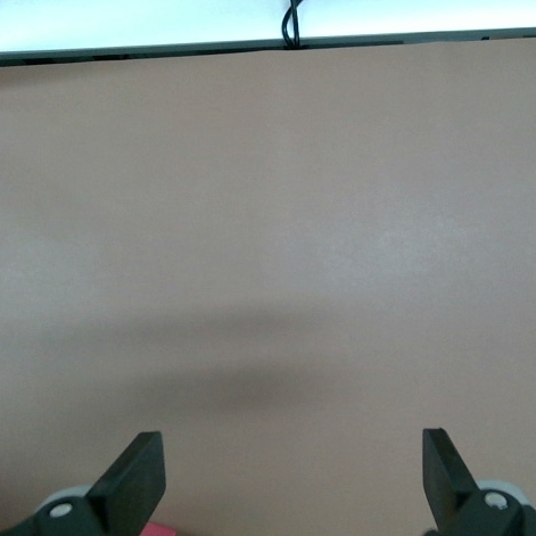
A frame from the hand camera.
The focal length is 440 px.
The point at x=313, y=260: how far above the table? 0.0 cm
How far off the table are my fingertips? 37.0 cm
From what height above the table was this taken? 53.5 cm
